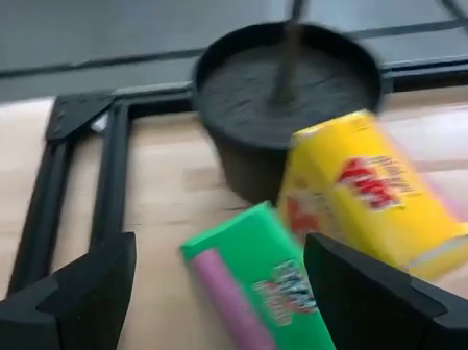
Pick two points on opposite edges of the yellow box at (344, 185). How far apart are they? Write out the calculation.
Physical size ≈ 8.2 cm
Edges: (295, 133), (433, 280)
Apparent size = √((433 - 295)² + (280 - 133)²) = 202 px
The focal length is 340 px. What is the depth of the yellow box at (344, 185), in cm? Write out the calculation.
Distance = focal length · physical size / apparent size = 340 · 8.2 / 202 = 13.8 cm
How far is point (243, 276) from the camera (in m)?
0.12
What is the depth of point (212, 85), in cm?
24.1
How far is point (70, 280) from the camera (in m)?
0.07
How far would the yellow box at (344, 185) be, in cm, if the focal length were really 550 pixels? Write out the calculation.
Distance = focal length · physical size / apparent size = 550 · 8.2 / 202 = 22.3 cm
